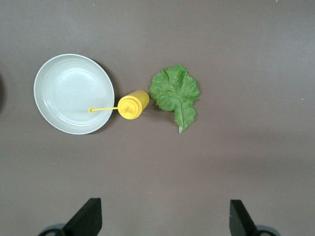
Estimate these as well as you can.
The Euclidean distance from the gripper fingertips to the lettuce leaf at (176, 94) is 41 centimeters.
